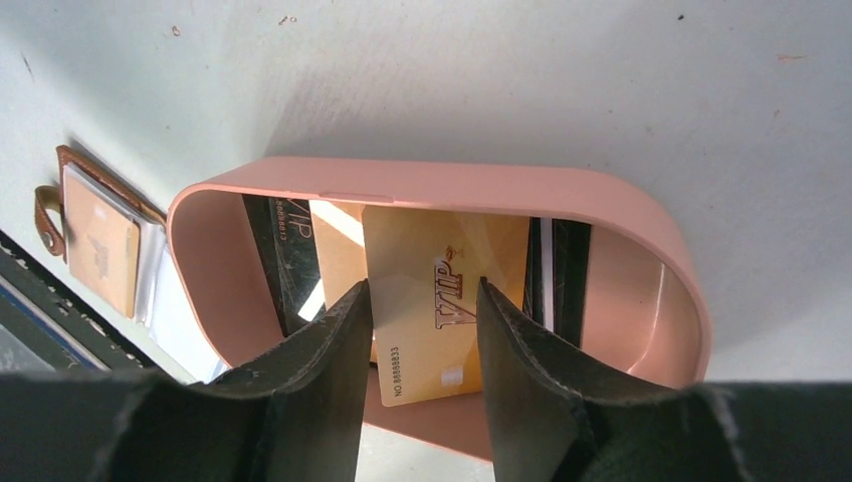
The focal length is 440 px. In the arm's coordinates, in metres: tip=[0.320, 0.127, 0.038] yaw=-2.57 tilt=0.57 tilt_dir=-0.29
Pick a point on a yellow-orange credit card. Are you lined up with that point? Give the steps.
Yellow-orange credit card: pixel (433, 248)
Going straight down, the gripper lands at: (425, 290)
Error right in the picture ≈ 0.002 m
Error up in the picture ≈ 0.016 m
Picture right, in the arm's axes = (cos(yaw), sin(yaw)) = (cos(-2.57), sin(-2.57)) = (-0.841, -0.541)
Picture up, in the arm's axes = (-sin(yaw), cos(yaw)) = (0.541, -0.841)
Move = error right · picture right + error up · picture up = 0.002 · (-0.841, -0.541) + 0.016 · (0.541, -0.841) = (0.007, -0.015) m
Target = tip + move = (0.320, 0.127) + (0.007, -0.015) = (0.327, 0.112) m
Length of the move = √(0.007² + (-0.015)²) = 0.017 m
Lined up (within 0.02 m)? 0.017 < 0.02, so yes
